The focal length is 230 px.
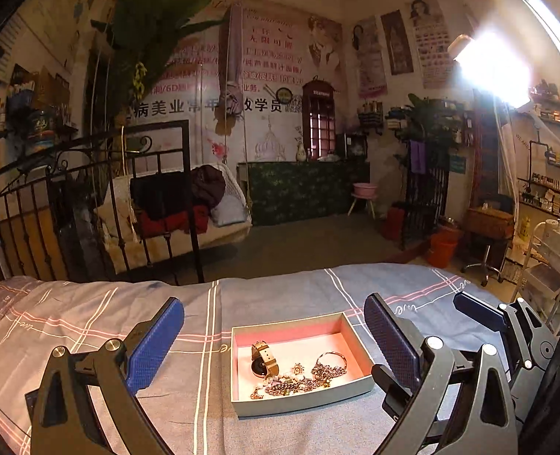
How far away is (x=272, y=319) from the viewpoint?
440 mm

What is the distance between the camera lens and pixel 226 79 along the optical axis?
2.13 m

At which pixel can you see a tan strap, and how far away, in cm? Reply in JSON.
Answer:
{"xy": [266, 357], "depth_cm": 28.6}

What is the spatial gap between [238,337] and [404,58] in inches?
143.43

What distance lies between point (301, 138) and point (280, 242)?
170.2 centimetres

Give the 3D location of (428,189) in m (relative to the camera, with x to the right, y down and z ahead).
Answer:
(1.774, -0.463, 2.256)

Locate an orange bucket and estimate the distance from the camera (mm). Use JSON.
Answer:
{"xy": [442, 248], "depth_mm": 1724}

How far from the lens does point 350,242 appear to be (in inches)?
85.05

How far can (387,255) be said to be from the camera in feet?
5.97

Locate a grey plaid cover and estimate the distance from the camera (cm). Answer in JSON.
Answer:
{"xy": [127, 323], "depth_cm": 39.2}

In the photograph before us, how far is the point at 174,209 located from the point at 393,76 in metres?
3.31

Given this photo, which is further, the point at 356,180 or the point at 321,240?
the point at 356,180

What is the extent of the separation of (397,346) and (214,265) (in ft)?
5.89

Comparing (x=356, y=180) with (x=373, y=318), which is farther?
(x=356, y=180)

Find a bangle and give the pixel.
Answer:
[328, 368]

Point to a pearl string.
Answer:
(274,381)

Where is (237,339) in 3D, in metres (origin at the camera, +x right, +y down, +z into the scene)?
(-0.073, 0.197, 0.359)

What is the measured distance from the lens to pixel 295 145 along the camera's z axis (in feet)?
10.08

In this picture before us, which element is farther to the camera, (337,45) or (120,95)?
(337,45)

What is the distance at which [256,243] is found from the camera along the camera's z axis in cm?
221.2

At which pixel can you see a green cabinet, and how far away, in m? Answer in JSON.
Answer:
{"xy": [304, 191], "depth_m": 2.791}

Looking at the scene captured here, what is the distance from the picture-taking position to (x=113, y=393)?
1.58 inches

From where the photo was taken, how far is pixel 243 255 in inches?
76.58
